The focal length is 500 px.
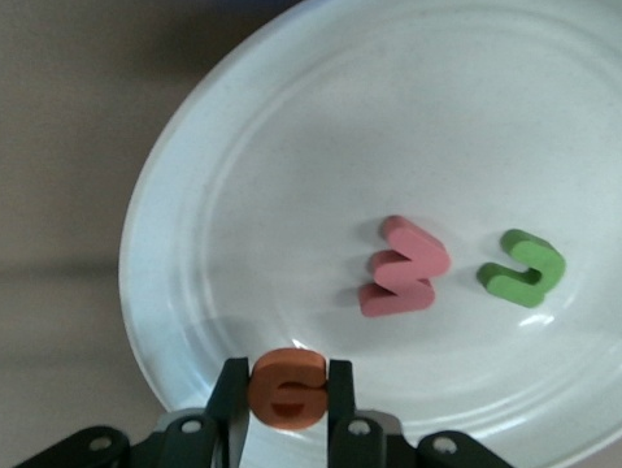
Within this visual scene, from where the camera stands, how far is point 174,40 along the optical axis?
5.35 inches

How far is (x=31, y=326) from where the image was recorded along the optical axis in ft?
0.59

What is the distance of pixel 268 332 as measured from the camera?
0.588 feet

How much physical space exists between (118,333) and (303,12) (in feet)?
0.43

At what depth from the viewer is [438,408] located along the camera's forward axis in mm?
203

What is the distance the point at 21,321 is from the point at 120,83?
95mm

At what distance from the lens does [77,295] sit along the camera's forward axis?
17.5 centimetres

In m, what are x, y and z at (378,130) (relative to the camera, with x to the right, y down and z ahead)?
(0.020, -0.031, 0.147)

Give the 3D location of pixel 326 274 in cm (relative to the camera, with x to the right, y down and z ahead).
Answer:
(0.5, 1.4, 17.1)

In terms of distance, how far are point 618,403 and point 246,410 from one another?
5.53 inches

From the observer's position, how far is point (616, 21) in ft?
0.41

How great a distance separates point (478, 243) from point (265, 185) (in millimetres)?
74

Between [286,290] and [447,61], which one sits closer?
[447,61]

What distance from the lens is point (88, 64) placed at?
0.452 feet

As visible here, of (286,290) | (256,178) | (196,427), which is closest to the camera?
(196,427)

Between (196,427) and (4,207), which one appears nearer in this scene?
(196,427)

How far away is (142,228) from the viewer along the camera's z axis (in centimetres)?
13.5

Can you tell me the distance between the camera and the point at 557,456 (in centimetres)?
19.7

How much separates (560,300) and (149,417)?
0.540 feet

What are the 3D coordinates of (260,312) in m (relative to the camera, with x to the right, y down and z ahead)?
(-0.017, 0.027, 0.175)

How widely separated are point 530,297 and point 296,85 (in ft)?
0.35

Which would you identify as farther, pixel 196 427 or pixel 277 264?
pixel 277 264

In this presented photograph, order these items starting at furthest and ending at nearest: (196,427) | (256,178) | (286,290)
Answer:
(286,290)
(256,178)
(196,427)
